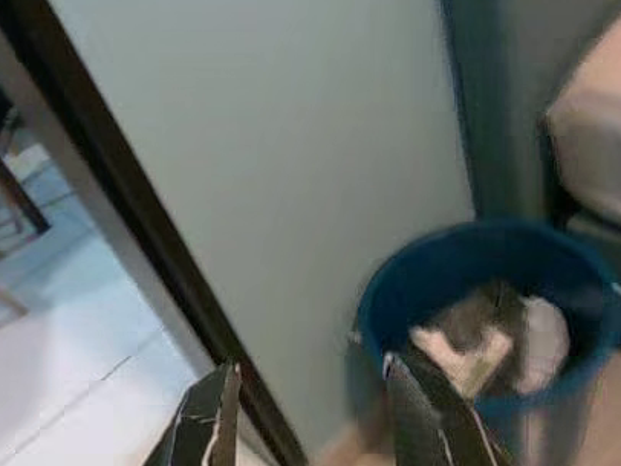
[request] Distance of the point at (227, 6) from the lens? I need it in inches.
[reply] Approximately 25.8 inches
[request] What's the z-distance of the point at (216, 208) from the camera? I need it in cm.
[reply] Approximately 72.7 centimeters
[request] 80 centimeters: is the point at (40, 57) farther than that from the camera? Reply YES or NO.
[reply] NO
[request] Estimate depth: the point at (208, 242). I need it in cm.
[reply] Approximately 73.7 centimeters
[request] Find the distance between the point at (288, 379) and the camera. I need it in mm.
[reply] Approximately 894 millimeters
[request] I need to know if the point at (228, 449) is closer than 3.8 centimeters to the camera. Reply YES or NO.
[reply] NO
